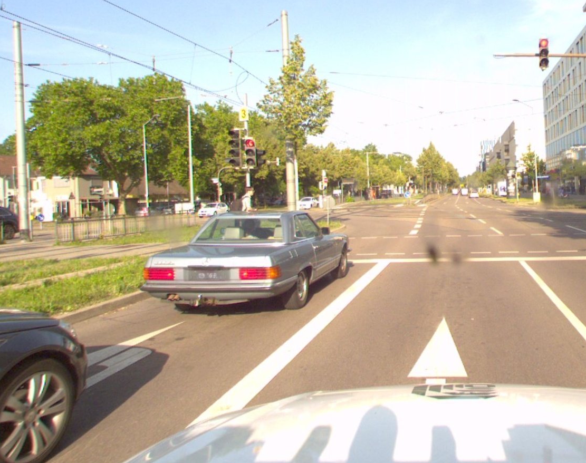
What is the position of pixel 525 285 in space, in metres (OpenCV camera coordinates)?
(3.61, 0.89, 7.52)

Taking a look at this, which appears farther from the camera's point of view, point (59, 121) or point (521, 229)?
point (59, 121)

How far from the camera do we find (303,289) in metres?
7.27

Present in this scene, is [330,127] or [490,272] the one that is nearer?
[490,272]

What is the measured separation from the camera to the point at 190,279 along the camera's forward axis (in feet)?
21.2

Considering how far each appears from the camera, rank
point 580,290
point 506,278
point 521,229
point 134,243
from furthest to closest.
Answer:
point 134,243
point 521,229
point 506,278
point 580,290

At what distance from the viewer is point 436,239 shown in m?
15.7

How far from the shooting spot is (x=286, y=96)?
18563mm

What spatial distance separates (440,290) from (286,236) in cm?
243

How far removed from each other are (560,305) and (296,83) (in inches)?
576

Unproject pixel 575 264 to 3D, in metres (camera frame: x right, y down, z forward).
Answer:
(5.57, 0.73, 9.26)

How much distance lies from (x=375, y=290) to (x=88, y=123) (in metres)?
55.9

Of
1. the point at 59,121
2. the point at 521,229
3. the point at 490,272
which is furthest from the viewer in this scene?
the point at 59,121

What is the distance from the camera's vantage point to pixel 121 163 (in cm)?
6609

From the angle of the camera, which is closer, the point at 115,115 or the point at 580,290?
the point at 580,290

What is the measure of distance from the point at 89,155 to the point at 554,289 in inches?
2583

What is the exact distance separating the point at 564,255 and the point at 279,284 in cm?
754

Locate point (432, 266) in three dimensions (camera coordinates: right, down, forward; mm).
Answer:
(2841, 731, 10281)

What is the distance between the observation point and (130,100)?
62.4m

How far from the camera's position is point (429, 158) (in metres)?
71.7

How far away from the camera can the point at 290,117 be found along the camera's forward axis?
19011 millimetres

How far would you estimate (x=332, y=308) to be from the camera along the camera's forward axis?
7.04m

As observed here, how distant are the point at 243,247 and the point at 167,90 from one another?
192ft
